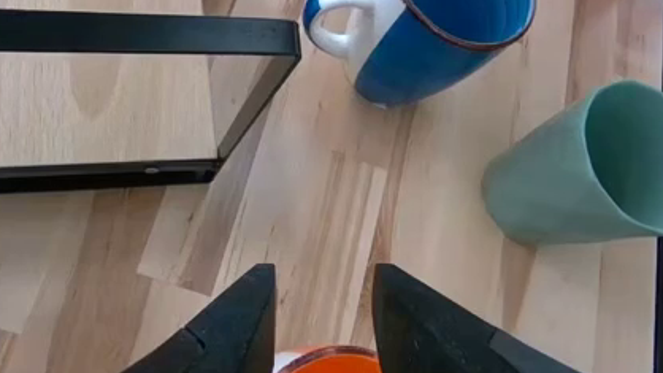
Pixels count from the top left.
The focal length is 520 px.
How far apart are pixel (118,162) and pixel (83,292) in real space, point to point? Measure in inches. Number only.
3.0

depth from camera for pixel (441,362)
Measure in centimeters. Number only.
7.2

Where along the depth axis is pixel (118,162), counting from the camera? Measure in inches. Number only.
9.7

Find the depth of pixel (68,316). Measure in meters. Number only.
0.259

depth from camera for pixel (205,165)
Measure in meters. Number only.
0.269

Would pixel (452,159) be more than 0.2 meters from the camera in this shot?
Yep

